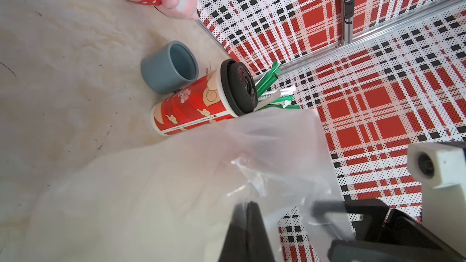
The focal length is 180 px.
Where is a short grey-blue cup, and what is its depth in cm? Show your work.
Pixel: (169, 66)
Edges: (146, 83), (193, 55)
Size in the image = sqrt((193 - 146)^2 + (83 - 55)^2) = 55 px
Physical size: about 9.9 cm
Distance from the camera = focal length * physical size / size in the image = 180 * 9.9 / 55 = 32.4 cm
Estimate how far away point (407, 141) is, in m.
0.612
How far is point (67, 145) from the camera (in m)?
0.209
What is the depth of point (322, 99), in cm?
78.4
